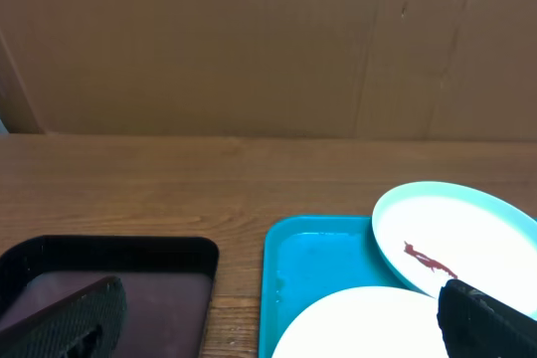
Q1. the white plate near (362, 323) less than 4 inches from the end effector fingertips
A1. No.

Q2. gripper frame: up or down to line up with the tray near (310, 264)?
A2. In the end effector's frame, pointing straight at the tray near (310, 264) requires the gripper to move down.

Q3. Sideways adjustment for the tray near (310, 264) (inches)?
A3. Probably 1.2 inches right.

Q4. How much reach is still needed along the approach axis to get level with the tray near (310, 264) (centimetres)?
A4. Approximately 18.8 centimetres.

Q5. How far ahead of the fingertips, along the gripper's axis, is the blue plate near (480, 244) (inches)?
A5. Looks like 8.5 inches.

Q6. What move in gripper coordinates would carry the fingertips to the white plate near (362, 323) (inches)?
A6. Move 2.6 inches right, 6.0 inches down and 4.6 inches forward.

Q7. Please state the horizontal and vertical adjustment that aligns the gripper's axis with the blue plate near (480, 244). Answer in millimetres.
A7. The alignment correction needed for the blue plate near (480, 244) in the gripper's own frame is 219 millimetres right and 147 millimetres down.

